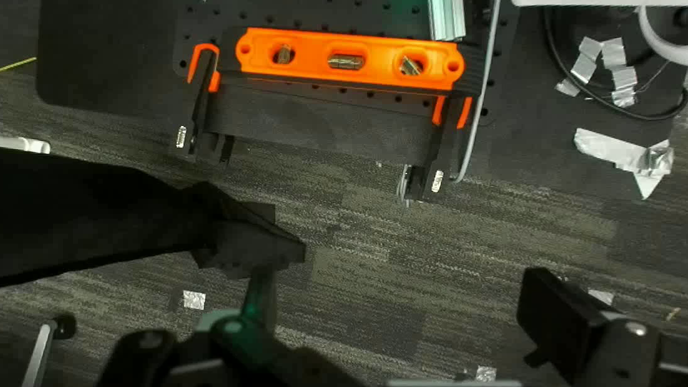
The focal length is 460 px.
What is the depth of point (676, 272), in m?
1.162
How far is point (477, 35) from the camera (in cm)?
37.9
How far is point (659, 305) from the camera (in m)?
1.178
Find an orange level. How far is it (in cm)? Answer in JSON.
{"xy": [352, 58], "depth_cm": 39.3}
